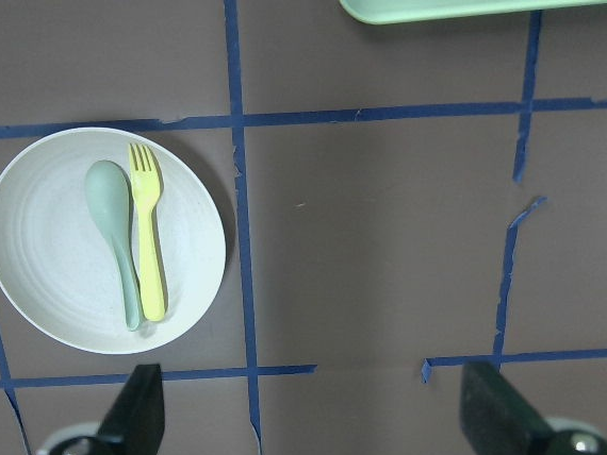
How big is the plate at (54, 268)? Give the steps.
True span ≈ 20.1 cm
Edge pixels: (18, 154), (191, 326)
Apparent span = √((191 − 18)² + (326 − 154)²) = 244 px
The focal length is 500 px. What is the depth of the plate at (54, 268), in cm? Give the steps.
Distance from the camera = focal length × true span ÷ apparent span = 500 × 20.1 ÷ 244 = 41.2 cm
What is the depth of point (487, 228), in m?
0.443
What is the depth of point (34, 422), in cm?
49.7
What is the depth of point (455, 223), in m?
0.441
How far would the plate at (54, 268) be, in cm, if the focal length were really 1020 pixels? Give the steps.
Distance from the camera = focal length × true span ÷ apparent span = 1020 × 20.1 ÷ 244 = 84.0 cm
